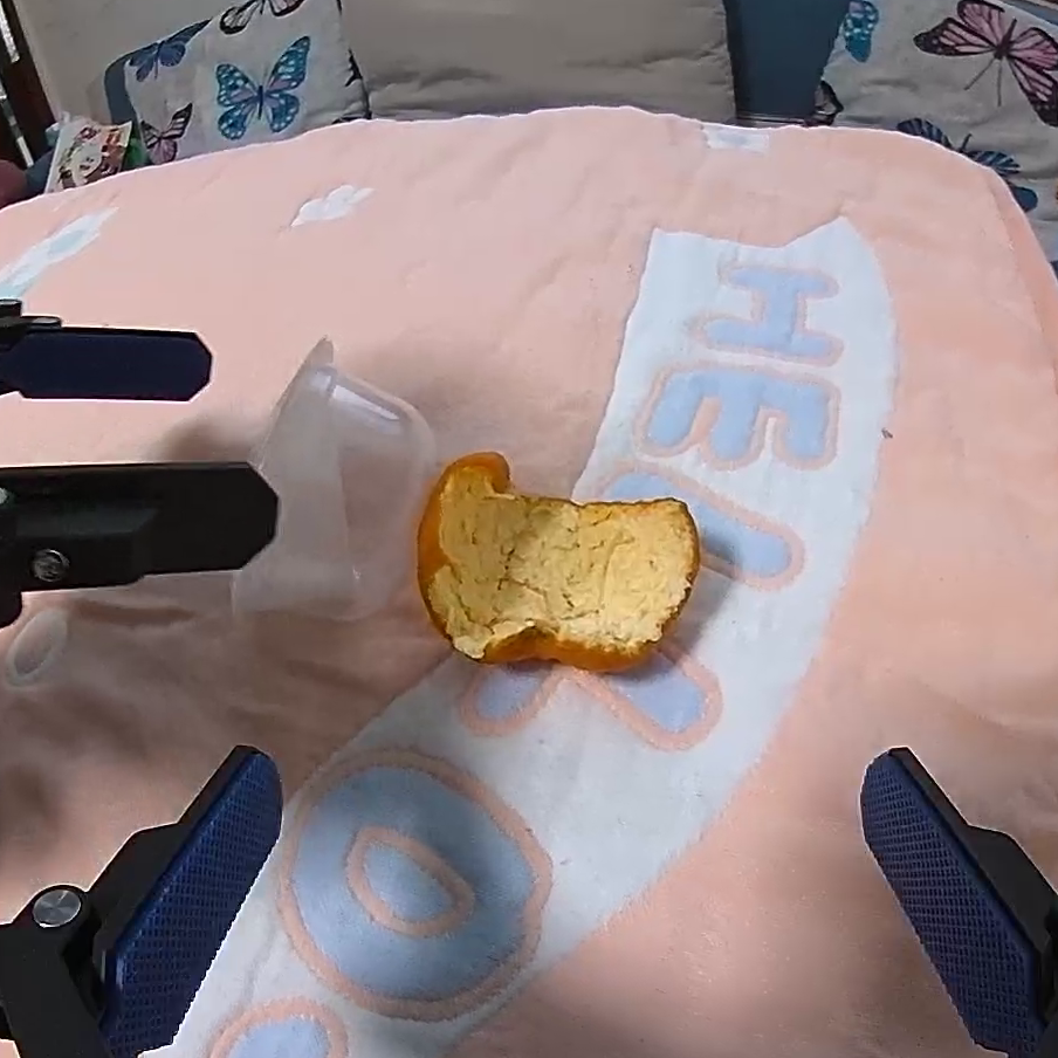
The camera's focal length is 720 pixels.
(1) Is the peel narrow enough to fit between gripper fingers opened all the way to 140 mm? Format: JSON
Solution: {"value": true}
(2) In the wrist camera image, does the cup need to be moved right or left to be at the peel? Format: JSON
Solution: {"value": "right"}
